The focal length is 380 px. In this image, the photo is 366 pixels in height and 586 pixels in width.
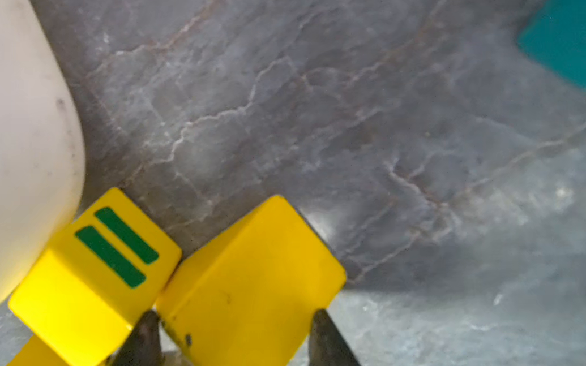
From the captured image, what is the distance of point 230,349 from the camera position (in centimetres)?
9.1

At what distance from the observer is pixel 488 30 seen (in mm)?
80

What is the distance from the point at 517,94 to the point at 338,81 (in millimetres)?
35

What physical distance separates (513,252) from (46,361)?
0.148 metres

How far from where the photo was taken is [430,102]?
0.088 metres

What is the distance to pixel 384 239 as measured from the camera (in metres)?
0.104

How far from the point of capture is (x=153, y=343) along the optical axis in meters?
0.087

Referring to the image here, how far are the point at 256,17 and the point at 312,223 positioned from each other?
0.051 meters

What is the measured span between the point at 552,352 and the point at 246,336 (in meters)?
0.074

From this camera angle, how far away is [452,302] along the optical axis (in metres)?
0.109

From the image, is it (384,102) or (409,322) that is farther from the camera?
(409,322)

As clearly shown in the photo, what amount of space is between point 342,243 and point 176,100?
0.056 m

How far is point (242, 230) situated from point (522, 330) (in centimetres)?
7.1

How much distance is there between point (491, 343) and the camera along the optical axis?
0.367 ft

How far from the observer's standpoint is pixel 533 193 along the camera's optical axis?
9.3 cm

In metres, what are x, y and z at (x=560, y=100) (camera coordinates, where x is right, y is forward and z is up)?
(0.052, 0.084, 0.016)

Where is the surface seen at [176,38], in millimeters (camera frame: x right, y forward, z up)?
(-29, 89, 34)

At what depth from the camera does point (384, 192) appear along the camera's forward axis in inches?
3.88

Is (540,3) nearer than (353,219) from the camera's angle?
Yes

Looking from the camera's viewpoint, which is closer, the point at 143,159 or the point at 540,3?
the point at 540,3

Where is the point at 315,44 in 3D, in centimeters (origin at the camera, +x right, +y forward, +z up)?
(0.5, 8.5, 2.9)
